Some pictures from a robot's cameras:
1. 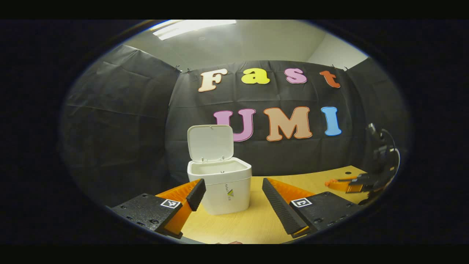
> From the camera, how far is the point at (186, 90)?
About 95.8 cm.
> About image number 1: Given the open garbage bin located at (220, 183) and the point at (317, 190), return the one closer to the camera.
The open garbage bin located at (220, 183).
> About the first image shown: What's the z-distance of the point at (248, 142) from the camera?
About 82.2 cm.
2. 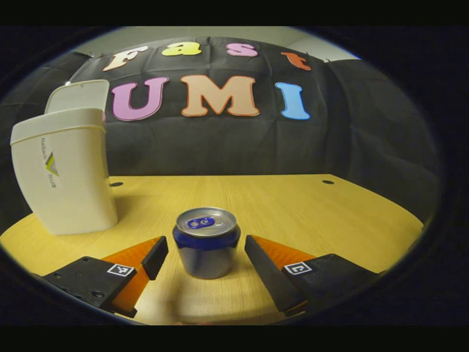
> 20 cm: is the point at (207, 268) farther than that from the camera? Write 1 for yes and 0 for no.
0
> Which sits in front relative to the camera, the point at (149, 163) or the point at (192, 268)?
The point at (192, 268).
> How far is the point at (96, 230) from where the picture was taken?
About 19.3 cm.
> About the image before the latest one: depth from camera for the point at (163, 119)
About 85.0 cm.
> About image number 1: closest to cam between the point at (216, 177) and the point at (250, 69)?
The point at (216, 177).
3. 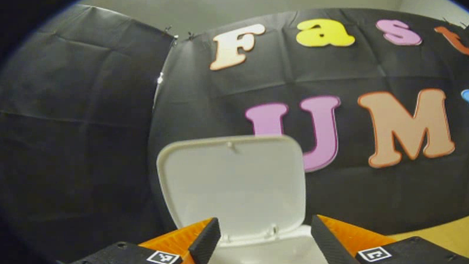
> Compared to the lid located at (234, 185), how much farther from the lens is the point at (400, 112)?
About 16.0 cm.
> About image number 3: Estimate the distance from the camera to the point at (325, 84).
About 53.2 cm.
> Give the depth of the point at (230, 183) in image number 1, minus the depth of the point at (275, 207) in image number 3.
8.9 cm.
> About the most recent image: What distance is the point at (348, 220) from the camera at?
About 45.9 cm.
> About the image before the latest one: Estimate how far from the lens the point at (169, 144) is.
About 64.4 cm.
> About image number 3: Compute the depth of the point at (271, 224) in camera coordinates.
About 23.4 cm.
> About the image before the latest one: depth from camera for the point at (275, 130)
About 69.1 cm.
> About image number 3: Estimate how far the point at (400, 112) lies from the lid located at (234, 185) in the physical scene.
About 53.8 cm.
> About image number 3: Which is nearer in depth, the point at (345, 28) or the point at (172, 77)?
The point at (345, 28).
